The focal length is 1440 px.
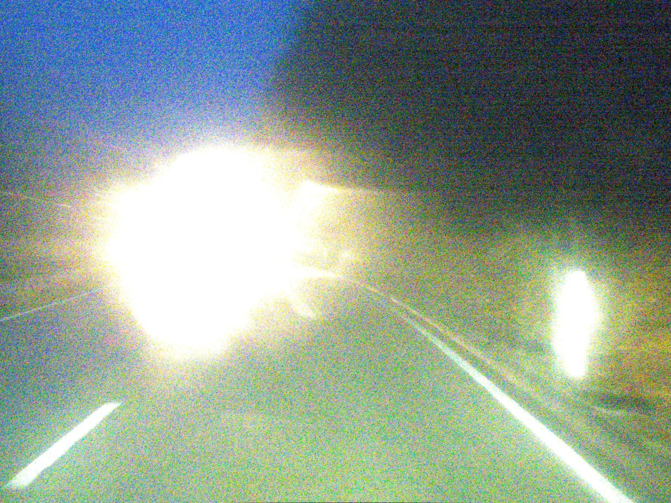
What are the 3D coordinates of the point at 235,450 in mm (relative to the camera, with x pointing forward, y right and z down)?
(9716, -679, 1336)

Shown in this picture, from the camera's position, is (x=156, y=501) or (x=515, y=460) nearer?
(x=156, y=501)

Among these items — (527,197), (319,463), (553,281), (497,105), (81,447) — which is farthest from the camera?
(497,105)

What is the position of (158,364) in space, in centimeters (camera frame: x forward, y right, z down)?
(1608, -197, 125)

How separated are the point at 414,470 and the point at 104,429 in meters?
3.03

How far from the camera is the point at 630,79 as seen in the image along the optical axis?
27.4 m

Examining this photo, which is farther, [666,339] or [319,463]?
[666,339]

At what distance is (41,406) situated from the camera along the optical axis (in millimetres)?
12108

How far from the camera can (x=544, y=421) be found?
37.5ft

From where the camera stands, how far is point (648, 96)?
2586 cm

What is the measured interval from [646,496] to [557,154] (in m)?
25.2

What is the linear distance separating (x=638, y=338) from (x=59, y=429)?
29.4 feet

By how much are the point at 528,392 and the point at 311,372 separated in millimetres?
2952

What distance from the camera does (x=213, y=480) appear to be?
28.5 feet

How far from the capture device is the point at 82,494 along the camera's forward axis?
8.18m

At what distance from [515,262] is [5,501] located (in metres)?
26.6

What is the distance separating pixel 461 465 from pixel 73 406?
13.0ft

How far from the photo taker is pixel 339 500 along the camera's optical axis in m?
8.08

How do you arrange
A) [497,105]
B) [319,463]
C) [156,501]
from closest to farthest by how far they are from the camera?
[156,501]
[319,463]
[497,105]

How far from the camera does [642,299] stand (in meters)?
20.1

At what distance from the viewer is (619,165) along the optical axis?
27.1 m

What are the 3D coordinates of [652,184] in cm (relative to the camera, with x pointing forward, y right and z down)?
(2544, 561, -118)

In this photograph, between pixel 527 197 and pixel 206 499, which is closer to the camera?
pixel 206 499
